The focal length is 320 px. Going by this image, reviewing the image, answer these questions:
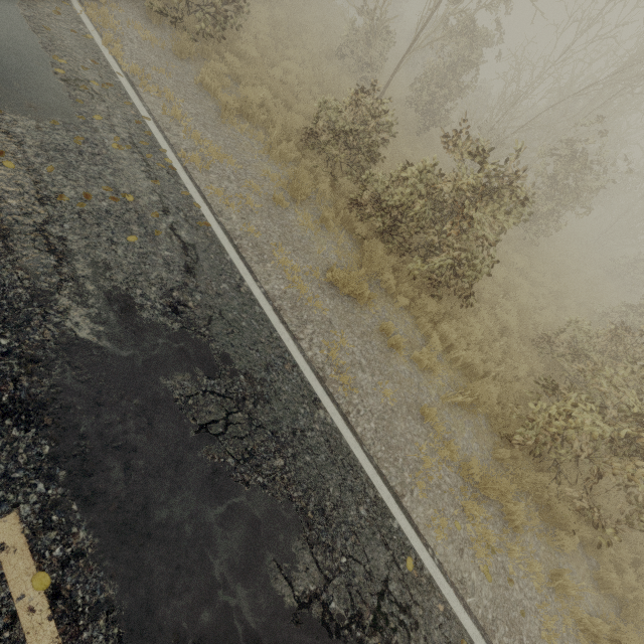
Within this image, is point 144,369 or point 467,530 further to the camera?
point 467,530

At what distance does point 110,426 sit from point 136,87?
300 inches

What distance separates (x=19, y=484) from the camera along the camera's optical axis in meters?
2.94

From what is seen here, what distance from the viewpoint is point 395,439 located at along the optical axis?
18.3 feet

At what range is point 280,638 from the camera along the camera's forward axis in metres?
3.25

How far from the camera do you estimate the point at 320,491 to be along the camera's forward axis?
14.0 ft

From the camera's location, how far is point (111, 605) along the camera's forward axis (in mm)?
2820

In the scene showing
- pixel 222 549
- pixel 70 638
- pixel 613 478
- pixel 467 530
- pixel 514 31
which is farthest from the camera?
pixel 514 31

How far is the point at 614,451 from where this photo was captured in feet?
20.9

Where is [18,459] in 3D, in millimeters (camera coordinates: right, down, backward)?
(-2849, 1290, -3023)

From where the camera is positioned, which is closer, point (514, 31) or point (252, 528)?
point (252, 528)

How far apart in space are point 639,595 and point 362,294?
293 inches

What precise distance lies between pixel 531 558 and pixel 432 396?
10.2 feet

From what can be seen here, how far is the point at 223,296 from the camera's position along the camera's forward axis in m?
5.20

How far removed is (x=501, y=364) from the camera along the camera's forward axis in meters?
8.42

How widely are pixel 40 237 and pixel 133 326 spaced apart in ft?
5.54

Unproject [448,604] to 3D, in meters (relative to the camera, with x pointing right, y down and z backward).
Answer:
(1.70, 3.80, -4.34)

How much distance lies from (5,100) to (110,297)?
13.0ft

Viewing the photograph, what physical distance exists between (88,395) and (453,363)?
7.08 metres

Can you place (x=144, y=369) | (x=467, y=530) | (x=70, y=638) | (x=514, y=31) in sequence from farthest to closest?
1. (x=514, y=31)
2. (x=467, y=530)
3. (x=144, y=369)
4. (x=70, y=638)

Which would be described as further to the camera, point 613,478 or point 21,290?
point 613,478

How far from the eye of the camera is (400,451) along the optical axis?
18.0 ft

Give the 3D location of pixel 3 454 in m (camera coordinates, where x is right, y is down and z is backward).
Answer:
(-2.96, 1.23, -2.99)
